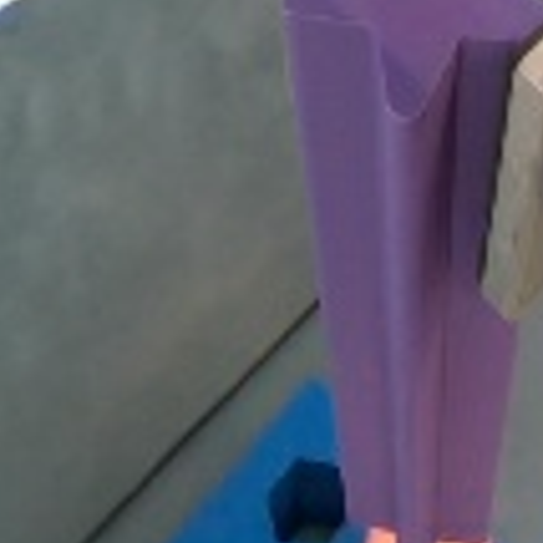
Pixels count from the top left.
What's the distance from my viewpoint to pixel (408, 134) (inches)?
It's about 4.7 in away.

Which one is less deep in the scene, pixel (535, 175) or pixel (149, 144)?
Pixel (535, 175) is the nearer one.

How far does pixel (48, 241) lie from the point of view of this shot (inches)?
It's 17.9 in away.

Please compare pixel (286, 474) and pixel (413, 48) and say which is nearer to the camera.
Should be pixel (413, 48).

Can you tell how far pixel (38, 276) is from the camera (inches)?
Looks like 17.8 in.

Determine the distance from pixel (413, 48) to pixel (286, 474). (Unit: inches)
They're about 12.2 in apart.

